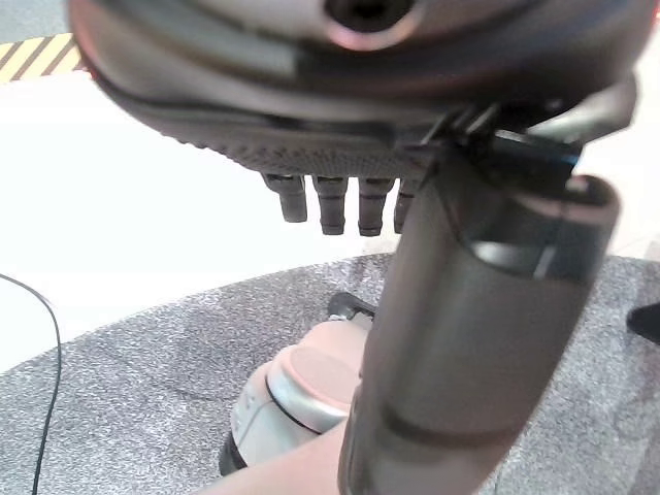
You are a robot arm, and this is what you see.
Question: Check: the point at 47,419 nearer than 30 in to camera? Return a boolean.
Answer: true

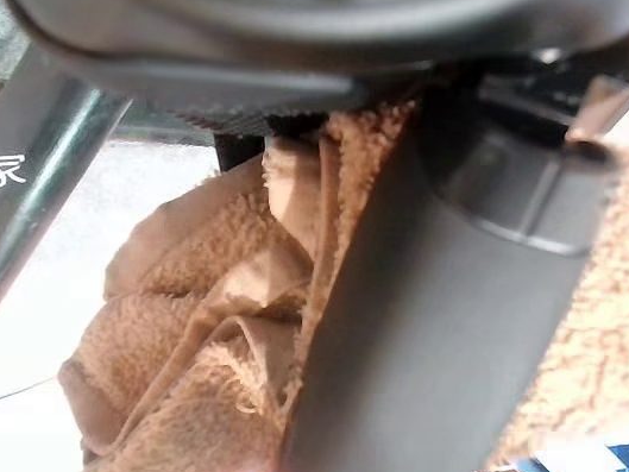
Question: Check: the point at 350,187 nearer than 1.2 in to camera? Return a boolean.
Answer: false

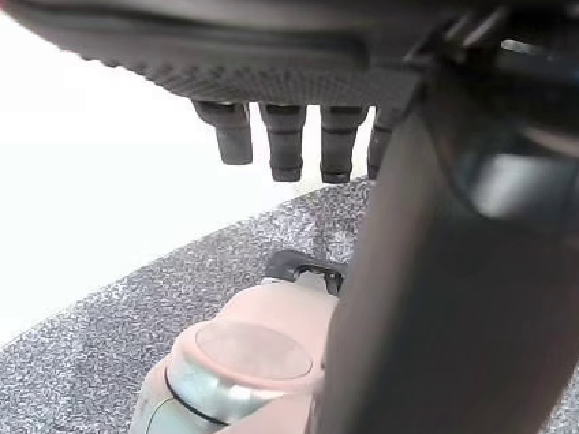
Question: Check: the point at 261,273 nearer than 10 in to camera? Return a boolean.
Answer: false

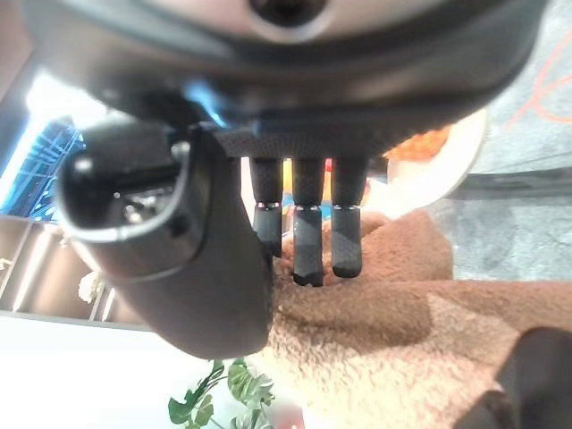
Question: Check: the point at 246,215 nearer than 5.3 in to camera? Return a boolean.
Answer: true

